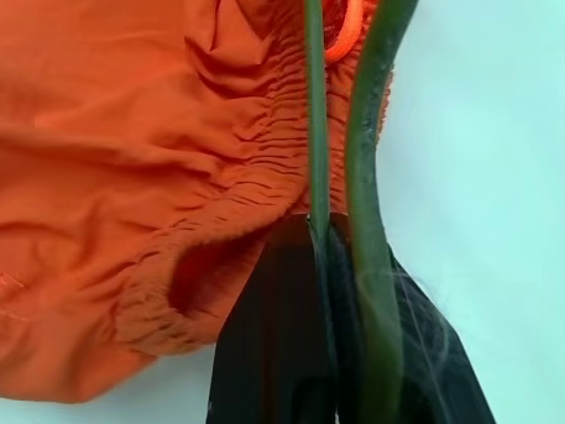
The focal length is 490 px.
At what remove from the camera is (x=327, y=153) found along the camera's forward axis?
8.9 cm

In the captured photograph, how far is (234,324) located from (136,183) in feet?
0.179

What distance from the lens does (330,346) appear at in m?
0.064

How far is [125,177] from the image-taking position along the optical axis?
111 mm

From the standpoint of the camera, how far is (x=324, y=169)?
0.088 m

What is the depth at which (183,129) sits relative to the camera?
113mm

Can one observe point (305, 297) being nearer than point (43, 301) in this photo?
Yes

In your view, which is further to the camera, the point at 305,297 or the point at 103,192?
the point at 103,192

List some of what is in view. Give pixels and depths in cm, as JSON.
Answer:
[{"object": "gathered waistband", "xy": [282, 148], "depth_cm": 10.6}]

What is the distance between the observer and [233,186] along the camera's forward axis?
107 mm

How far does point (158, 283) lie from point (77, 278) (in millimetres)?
25

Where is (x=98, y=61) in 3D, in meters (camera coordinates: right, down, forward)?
(-0.048, -0.039, 0.122)

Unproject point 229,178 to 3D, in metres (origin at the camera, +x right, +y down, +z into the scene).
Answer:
(-0.012, -0.007, 0.108)

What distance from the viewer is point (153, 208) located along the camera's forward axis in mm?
109

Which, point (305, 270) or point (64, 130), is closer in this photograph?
point (305, 270)

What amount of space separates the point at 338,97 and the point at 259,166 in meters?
0.025

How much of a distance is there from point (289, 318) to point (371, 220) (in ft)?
0.060

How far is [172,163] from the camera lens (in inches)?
4.31
